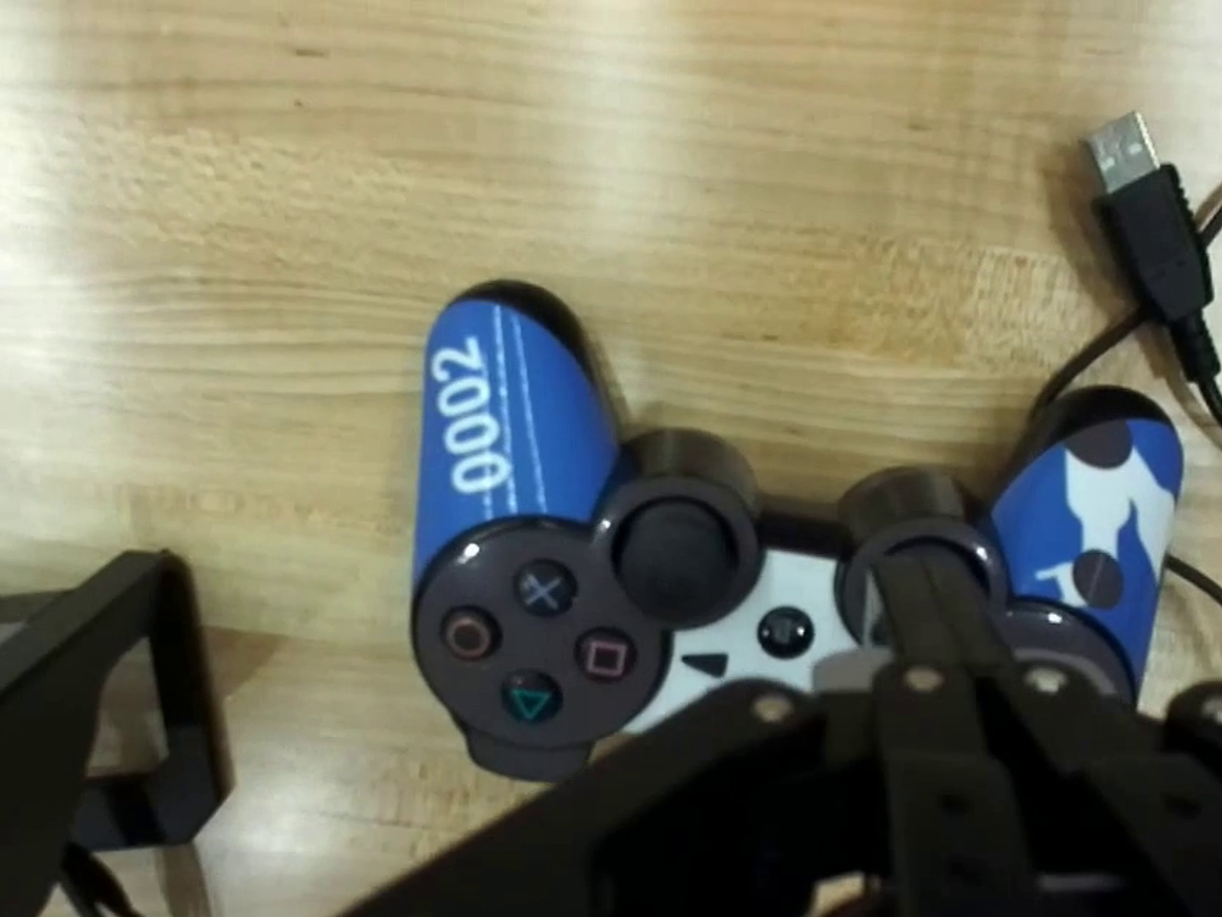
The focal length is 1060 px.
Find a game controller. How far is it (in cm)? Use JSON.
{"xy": [628, 585], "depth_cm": 18.6}
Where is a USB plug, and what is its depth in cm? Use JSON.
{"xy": [1146, 213], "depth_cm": 21.1}
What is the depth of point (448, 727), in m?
0.25
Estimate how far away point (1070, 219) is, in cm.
22.5
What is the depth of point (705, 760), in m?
0.11
